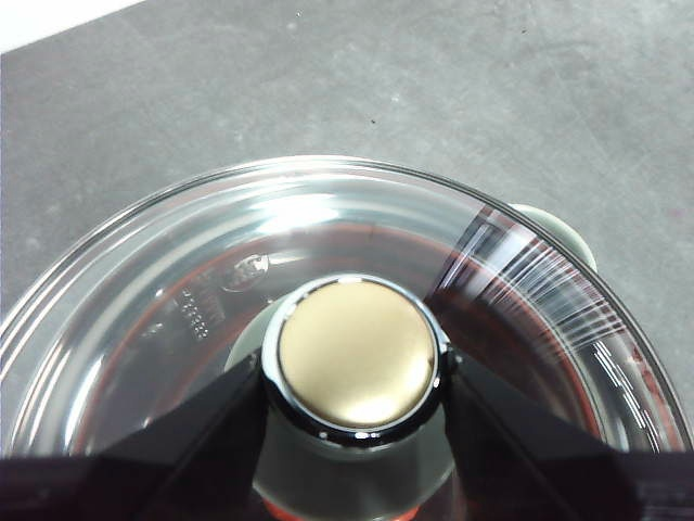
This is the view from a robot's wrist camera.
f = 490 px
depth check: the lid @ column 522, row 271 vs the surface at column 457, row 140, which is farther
surface at column 457, row 140
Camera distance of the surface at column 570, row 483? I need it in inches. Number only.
2.9
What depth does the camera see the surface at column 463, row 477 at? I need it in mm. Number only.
119
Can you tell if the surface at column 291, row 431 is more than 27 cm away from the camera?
no
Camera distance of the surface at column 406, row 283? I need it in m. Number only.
0.222
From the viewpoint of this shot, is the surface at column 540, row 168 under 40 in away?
yes
